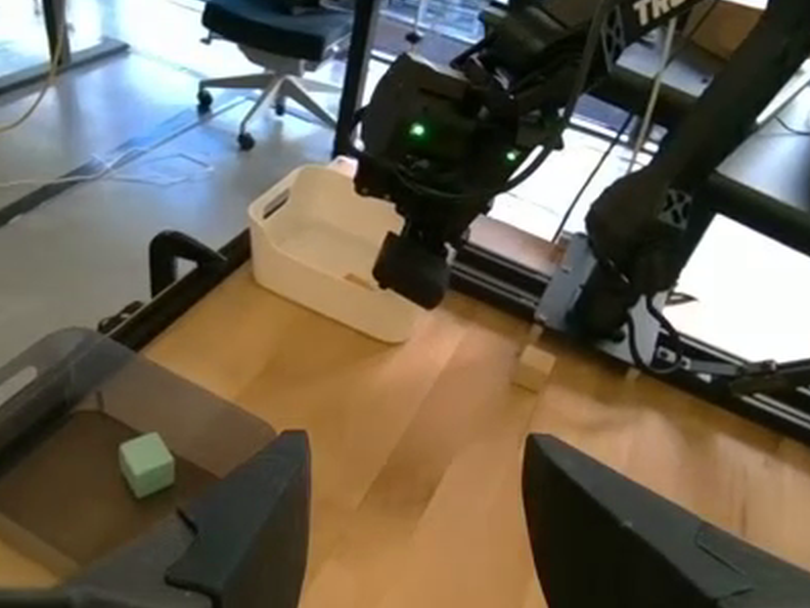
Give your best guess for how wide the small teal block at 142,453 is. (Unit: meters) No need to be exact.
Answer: Approx. 0.04 meters
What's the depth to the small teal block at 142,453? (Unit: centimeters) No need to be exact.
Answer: Approx. 49 centimeters
